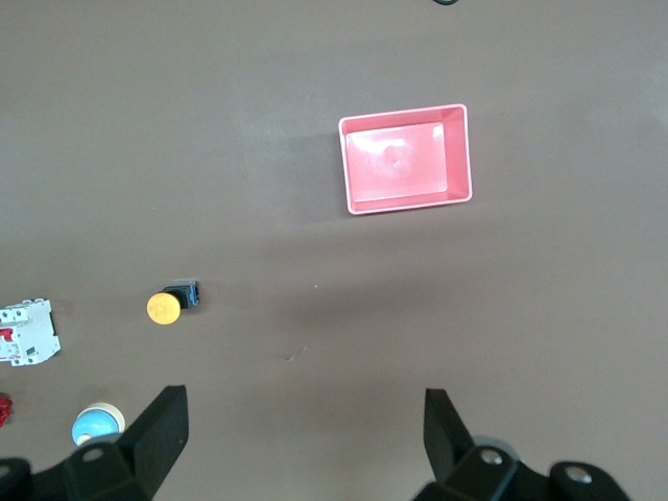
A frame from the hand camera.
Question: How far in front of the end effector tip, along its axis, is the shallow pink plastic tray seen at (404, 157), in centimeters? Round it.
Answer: 38 cm

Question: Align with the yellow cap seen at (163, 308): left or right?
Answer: left

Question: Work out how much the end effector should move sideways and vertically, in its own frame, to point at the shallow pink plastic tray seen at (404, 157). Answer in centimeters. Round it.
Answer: right: 10 cm, up: 14 cm

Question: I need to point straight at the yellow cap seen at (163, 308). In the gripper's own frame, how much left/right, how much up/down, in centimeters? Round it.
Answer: left: 19 cm, down: 4 cm

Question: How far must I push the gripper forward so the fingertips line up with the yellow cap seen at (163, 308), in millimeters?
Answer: 305 mm

